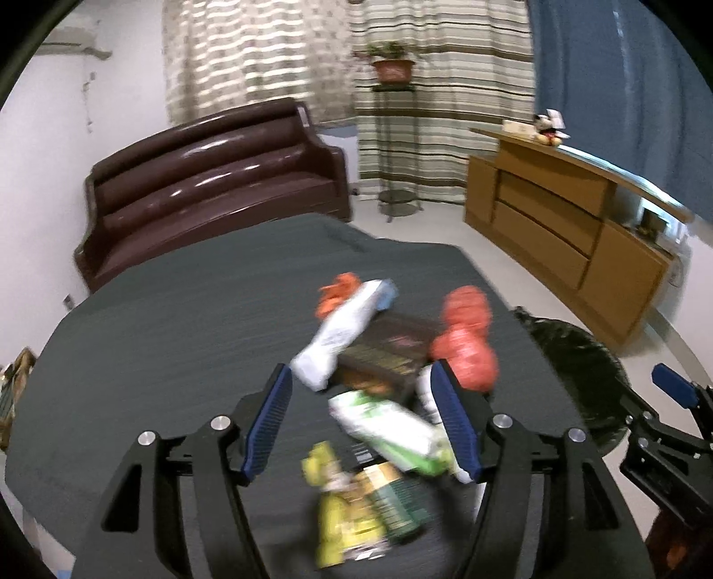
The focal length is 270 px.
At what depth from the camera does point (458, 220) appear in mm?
1674

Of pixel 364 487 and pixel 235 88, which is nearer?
pixel 364 487

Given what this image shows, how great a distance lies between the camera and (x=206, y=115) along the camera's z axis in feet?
4.760

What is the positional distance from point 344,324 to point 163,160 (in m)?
1.959

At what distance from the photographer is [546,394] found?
0.550 feet

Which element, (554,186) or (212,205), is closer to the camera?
(554,186)

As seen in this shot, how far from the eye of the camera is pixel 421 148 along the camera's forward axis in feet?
5.418

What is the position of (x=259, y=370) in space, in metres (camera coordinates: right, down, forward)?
(-0.086, 0.062, 0.216)

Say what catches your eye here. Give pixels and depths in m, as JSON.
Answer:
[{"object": "green-white packet", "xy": [392, 430], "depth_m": 0.140}, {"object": "dark desk", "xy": [178, 348], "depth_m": 0.238}]

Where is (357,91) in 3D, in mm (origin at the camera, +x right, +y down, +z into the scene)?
(-27, -1514, 1592)

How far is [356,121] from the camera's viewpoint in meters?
1.761

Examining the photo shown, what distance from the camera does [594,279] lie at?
0.771m

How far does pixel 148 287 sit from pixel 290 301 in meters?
0.272

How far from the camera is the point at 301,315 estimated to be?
0.270m

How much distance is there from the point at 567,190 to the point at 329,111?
5.560ft

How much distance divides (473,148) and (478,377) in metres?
1.834

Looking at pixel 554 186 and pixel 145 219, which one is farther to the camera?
pixel 145 219

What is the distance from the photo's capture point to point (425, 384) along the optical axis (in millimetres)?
181
